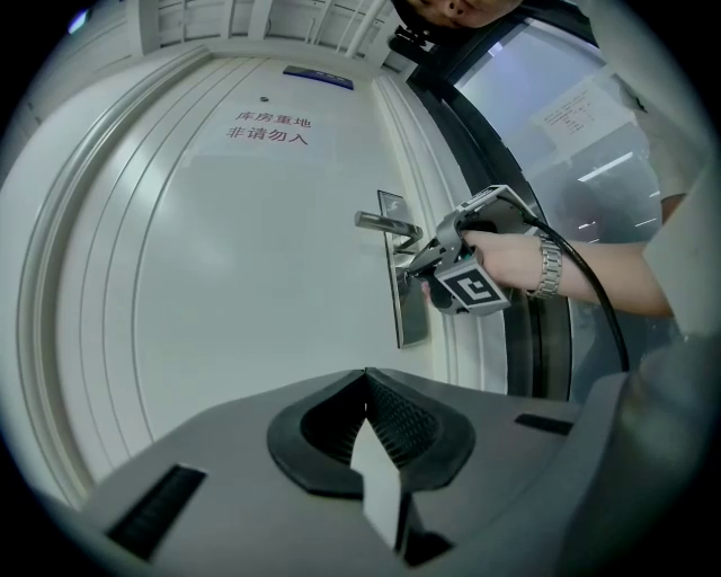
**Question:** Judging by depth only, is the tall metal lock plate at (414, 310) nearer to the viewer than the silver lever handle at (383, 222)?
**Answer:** no

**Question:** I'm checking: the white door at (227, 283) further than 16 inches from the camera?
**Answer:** no

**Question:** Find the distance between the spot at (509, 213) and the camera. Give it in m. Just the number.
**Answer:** 0.156

